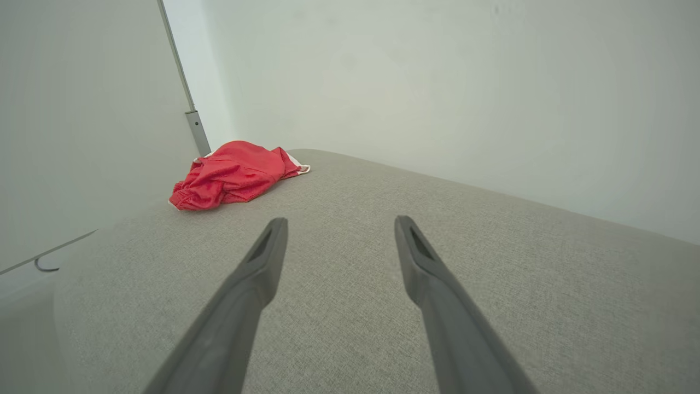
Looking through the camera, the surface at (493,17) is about 42.4 cm away.
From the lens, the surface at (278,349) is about 20.5 cm away.
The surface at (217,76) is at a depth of 98.9 cm.
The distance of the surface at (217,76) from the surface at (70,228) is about 70.3 cm.
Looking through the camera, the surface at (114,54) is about 76.1 cm away.
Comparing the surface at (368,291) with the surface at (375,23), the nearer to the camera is the surface at (368,291).
